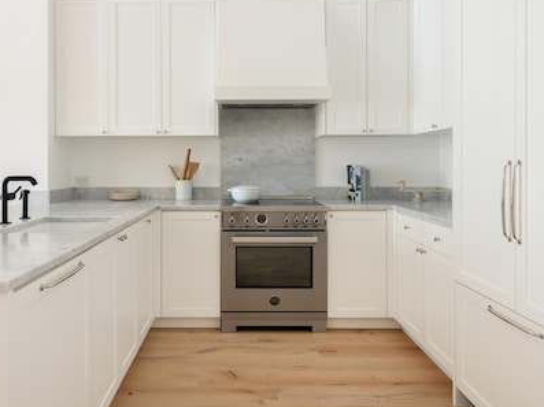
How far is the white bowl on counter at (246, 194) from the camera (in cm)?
322.1
